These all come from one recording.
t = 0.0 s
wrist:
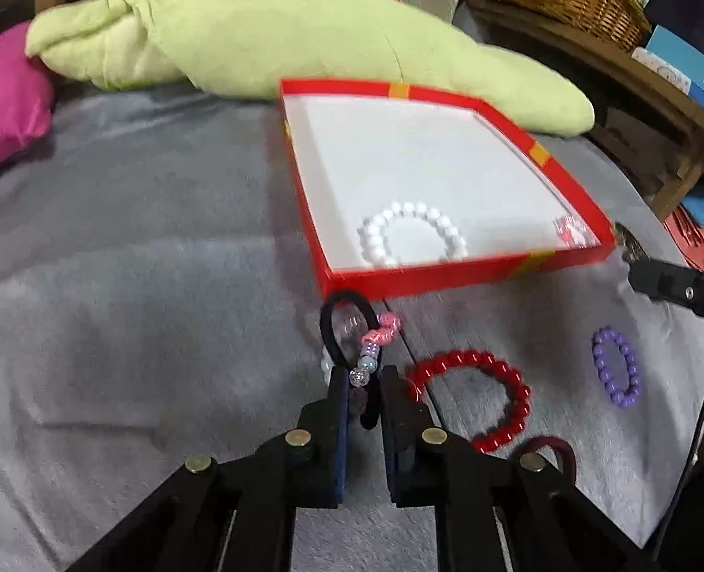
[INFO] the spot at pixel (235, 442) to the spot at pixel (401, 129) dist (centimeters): 29.6
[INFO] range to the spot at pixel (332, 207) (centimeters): 20.6
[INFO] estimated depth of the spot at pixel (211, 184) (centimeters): 21.1
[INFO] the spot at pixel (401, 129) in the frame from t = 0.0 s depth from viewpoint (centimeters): 28.9
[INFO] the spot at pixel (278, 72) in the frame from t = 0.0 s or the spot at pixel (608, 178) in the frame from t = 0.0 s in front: spot at pixel (278, 72) in the frame from t = 0.0 s
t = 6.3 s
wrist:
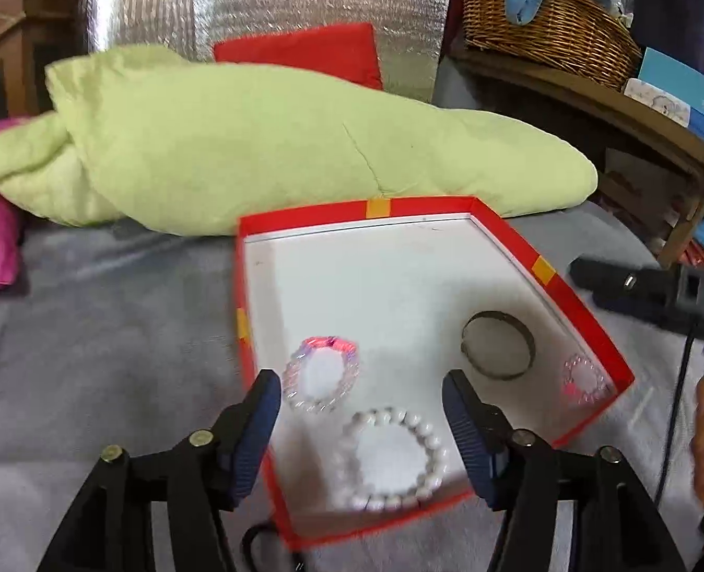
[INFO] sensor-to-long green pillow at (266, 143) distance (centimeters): 25.5
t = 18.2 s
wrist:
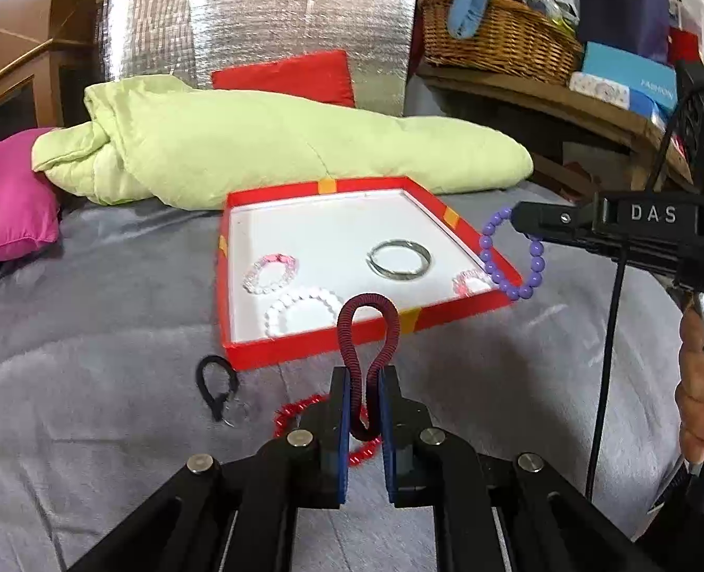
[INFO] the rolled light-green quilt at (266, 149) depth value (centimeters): 38.5
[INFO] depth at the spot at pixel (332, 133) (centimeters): 41.4
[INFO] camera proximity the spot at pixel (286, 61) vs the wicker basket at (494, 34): wicker basket at (494, 34)
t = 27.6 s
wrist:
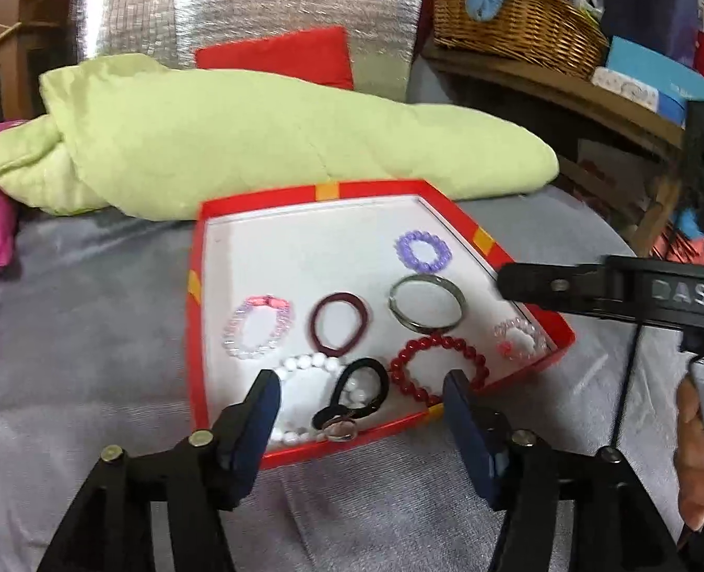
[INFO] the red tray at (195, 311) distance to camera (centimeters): 20.9
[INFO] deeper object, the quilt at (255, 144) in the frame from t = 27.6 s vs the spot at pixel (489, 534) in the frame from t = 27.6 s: quilt at (255, 144) in the frame from t = 27.6 s
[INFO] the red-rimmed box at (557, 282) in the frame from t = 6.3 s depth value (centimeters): 24.8
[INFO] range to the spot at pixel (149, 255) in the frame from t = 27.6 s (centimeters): 28.8
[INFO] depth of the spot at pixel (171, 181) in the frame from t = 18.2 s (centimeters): 35.3
